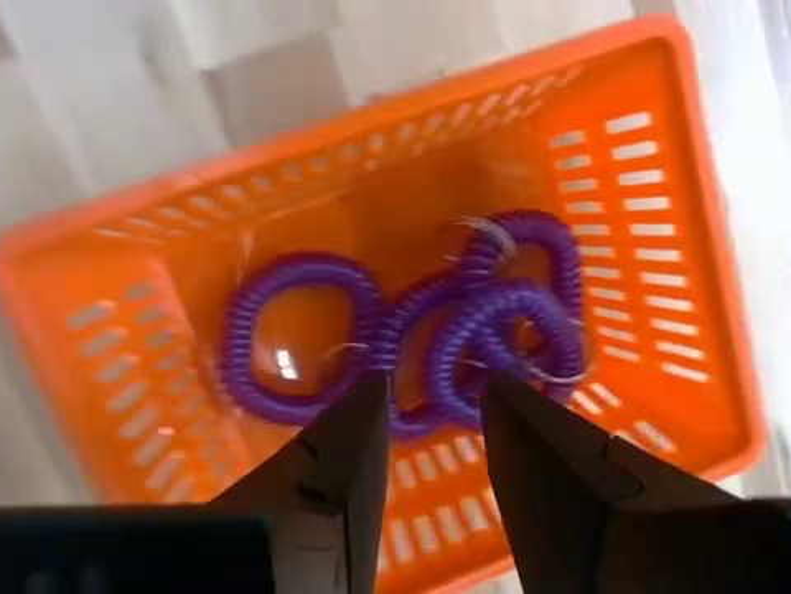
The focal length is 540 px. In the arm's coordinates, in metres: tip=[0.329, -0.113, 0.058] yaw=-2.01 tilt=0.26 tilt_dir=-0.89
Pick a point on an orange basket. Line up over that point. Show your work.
Orange basket: pixel (646, 215)
Spot straight below the gripper: (408, 341)
Gap right in the picture: about 0.060 m
Gap up in the picture: about 0.036 m
Picture right, in the arm's axes = (cos(yaw), sin(yaw)) = (cos(-2.01), sin(-2.01)) = (-0.425, -0.905)
Picture up, in the arm's axes = (-sin(yaw), cos(yaw)) = (0.905, -0.425)
Move = gap right * picture right + gap up * picture up = 0.060 * (-0.425, -0.905) + 0.036 * (0.905, -0.425) = (0.007, -0.070) m
Target = tip + move = (0.329, -0.113) + (0.007, -0.070) = (0.336, -0.183) m
Length of the move = sqrt(0.007^2 + (-0.070)^2) = 0.070 m
Lined up to begin with (within 0.02 m)? 0.070 >= 0.02, so no
